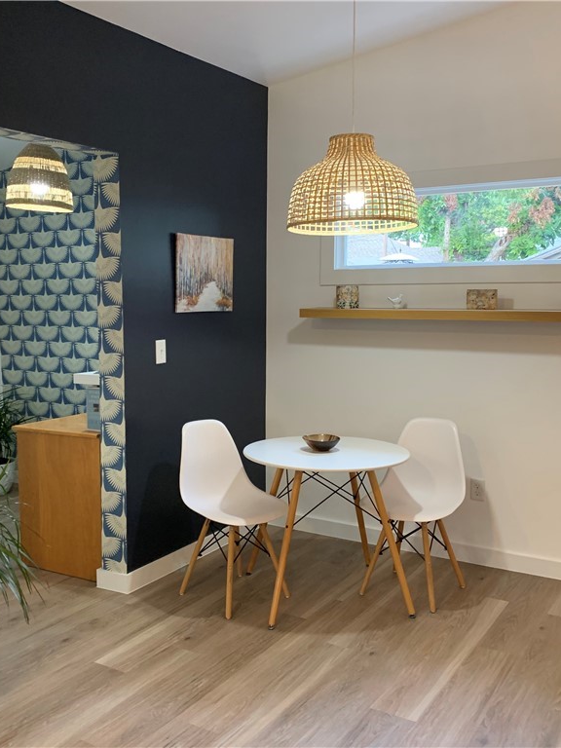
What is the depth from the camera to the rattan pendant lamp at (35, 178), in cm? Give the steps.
Edges: (39, 143), (39, 212)
Actual size parallel to the image plane ≈ 30.4 cm
Apparent size = 212 - 143 = 69 px
Focal length ≈ 730 px
Depth = focal length × actual size / apparent size = 730 × 30.4 / 69 = 321.6 cm
